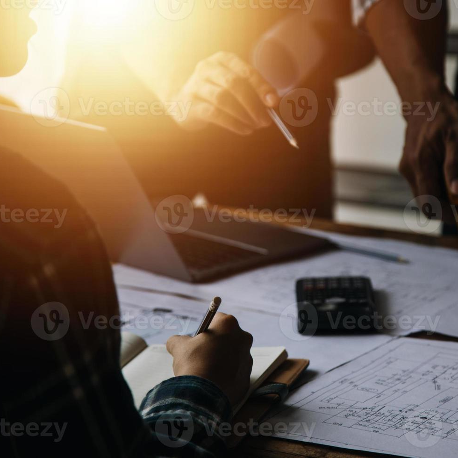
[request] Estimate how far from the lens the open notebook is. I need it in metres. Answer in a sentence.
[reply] Along the camera's viewing axis, the open notebook is 1.196 m out.
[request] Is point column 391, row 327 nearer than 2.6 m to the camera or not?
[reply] Yep
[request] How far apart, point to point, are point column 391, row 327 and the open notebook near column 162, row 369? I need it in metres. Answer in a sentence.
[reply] Measured point to point, point column 391, row 327 and the open notebook near column 162, row 369 are 0.324 m apart.
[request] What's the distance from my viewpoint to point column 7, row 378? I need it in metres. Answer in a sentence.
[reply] Measured from the camera, point column 7, row 378 is 0.885 m away.
